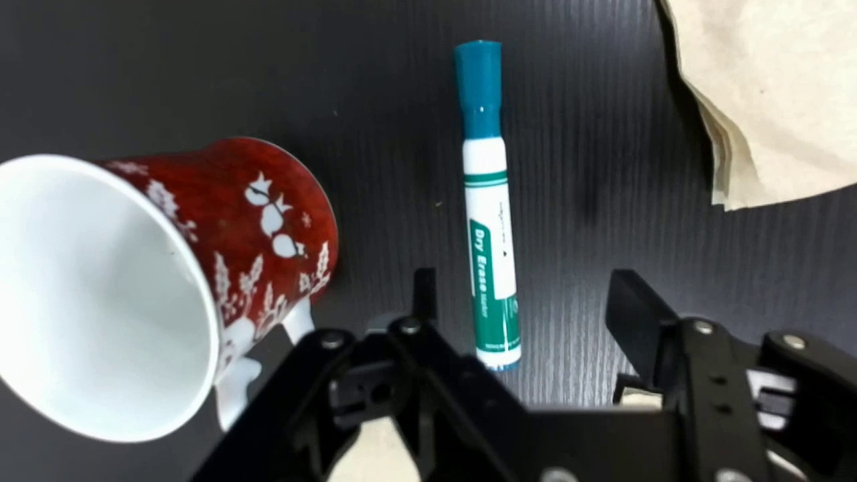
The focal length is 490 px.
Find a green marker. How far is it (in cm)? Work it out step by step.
Location: (492, 233)
Opposite edges: (465, 207), (509, 204)
Size in the image = √((509 - 465)² + (207 - 204)²) = 44 px
Physical size ≈ 1.6 cm
Distance from the camera = focal length · physical size / size in the image = 490 · 1.6 / 44 = 17.8 cm
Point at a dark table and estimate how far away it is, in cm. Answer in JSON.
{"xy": [388, 88], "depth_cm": 20.9}
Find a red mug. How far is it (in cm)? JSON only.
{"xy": [268, 201], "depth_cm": 19.1}
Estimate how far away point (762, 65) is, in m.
0.177
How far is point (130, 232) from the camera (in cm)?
21.2
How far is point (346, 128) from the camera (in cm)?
21.8
